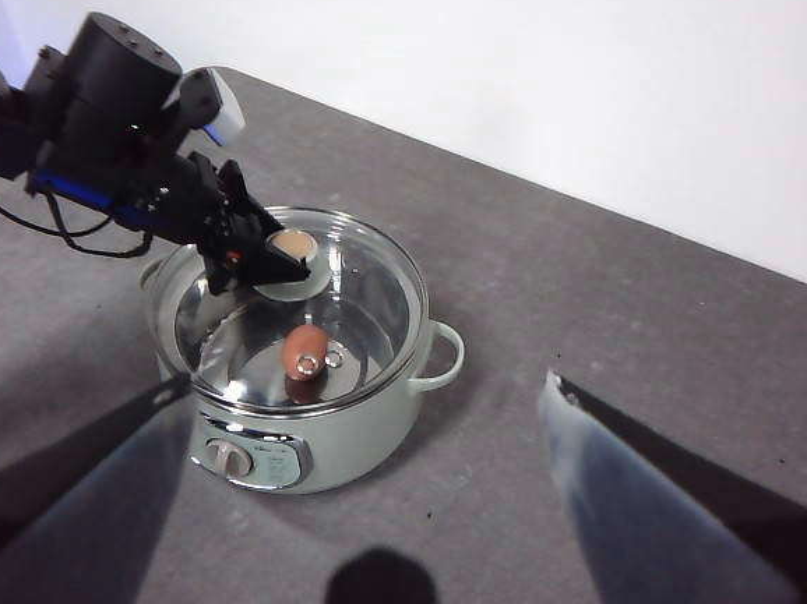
Quick check: width of the brown egg in cm? Number only. -> 3.9
I want to know how far the lid at (374,297) is from the pot at (332,451). [cm] Number only. -> 16.6
